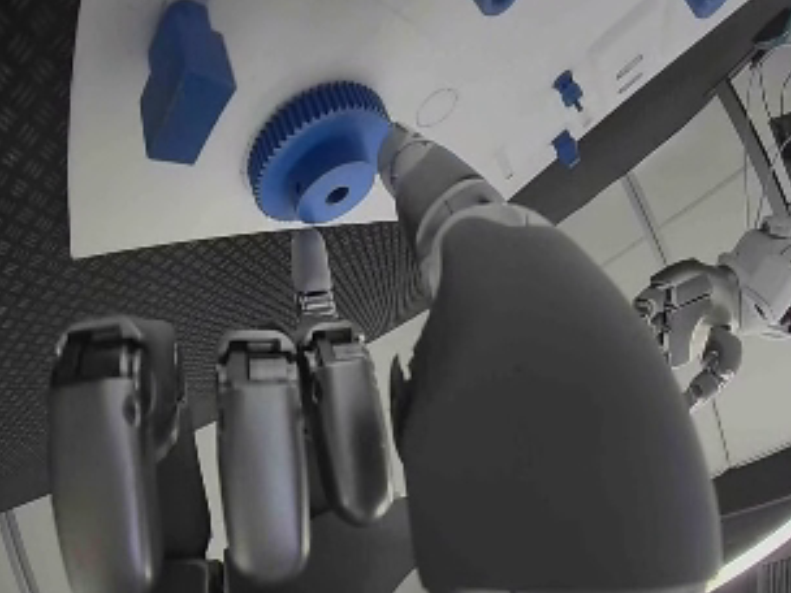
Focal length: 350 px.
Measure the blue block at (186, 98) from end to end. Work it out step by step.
Real size: about 3.2 cm
Endpoints: (177, 161), (202, 2)
Apparent size = sqrt((202 - 177)^2 + (161 - 2)^2) = 161 px
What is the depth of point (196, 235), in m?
0.143
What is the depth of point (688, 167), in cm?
107.7
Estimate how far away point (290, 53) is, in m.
0.094
